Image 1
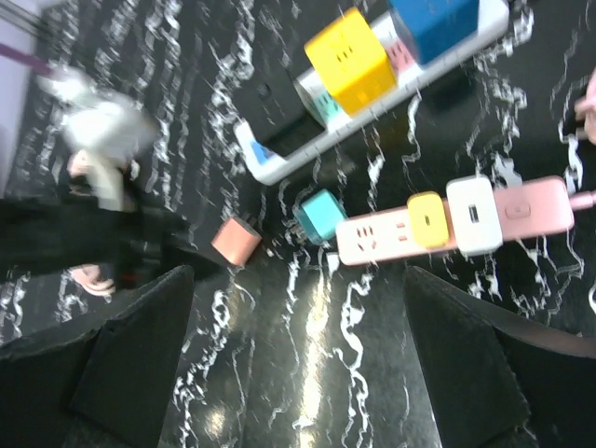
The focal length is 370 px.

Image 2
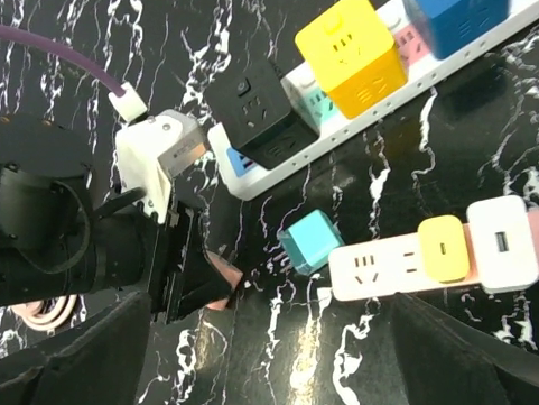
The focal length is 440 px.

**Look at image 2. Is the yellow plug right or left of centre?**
right

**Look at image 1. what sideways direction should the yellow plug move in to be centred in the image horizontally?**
left

